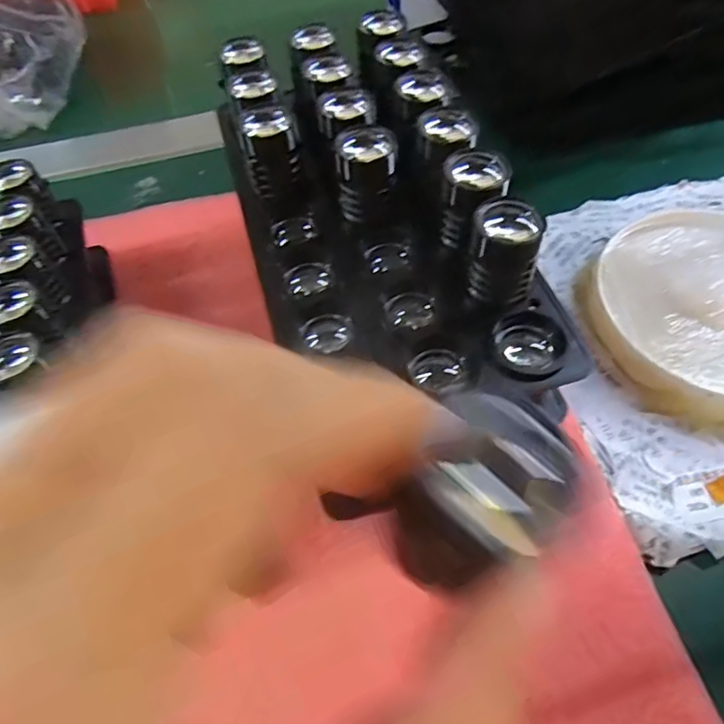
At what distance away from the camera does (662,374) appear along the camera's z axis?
0.25m

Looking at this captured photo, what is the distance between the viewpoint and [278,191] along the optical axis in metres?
0.22

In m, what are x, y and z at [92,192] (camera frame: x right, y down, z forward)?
(-0.185, -0.116, 0.373)

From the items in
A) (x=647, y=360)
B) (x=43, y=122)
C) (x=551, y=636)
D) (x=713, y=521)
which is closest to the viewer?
(x=551, y=636)

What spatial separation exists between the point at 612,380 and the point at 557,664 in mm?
131

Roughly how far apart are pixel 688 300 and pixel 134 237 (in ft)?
1.00

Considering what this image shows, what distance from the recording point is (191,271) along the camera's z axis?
30.2cm

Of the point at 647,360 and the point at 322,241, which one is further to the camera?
the point at 647,360

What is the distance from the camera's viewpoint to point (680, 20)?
33.1 cm

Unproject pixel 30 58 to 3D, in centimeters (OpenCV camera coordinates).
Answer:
(-23.0, -21.1, 37.7)

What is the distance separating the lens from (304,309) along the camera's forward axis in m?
0.20

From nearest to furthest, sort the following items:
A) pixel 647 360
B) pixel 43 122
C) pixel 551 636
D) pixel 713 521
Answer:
pixel 551 636 → pixel 713 521 → pixel 647 360 → pixel 43 122

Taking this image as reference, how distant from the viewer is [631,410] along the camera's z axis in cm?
25.5

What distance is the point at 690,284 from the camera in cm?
27.8

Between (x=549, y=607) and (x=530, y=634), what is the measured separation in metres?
0.01

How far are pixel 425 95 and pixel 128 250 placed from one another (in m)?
0.20

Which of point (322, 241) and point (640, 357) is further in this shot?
point (640, 357)

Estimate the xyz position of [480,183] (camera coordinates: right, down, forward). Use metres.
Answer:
(0.039, -0.060, 0.182)

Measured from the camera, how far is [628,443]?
244 millimetres

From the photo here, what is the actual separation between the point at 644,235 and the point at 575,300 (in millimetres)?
55

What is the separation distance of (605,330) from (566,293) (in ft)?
0.12

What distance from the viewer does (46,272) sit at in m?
0.23
